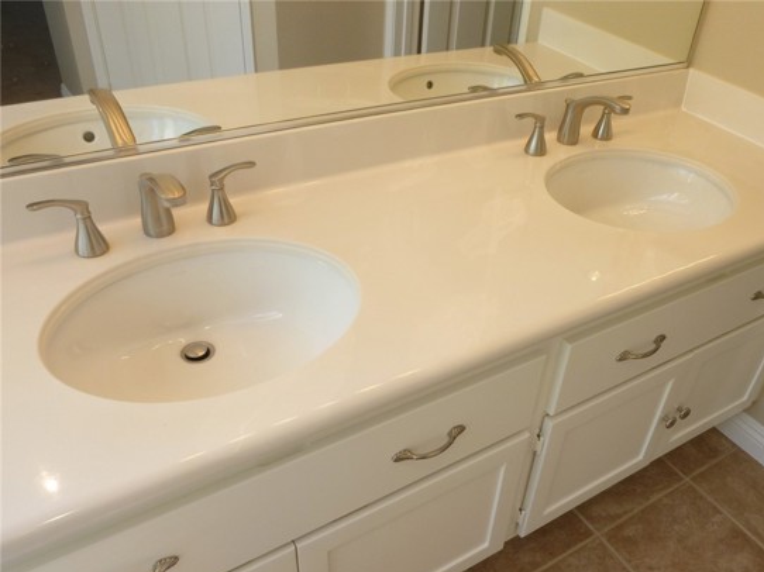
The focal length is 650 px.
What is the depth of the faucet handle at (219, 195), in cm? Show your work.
Edges: (235, 162), (213, 226)
Actual span ~ 11.3 cm
Span in pixels = sqrt((235 - 213)**2 + (226 - 162)**2) = 68 px
Depth = focal length * actual span / span in pixels = 650 * 11.3 / 68 = 108.0 cm
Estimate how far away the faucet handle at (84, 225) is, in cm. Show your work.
Edges: (41, 200), (102, 255)
Actual span ~ 12.4 cm
Span in pixels = sqrt((102 - 41)**2 + (255 - 200)**2) = 82 px
Depth = focal length * actual span / span in pixels = 650 * 12.4 / 82 = 98.3 cm
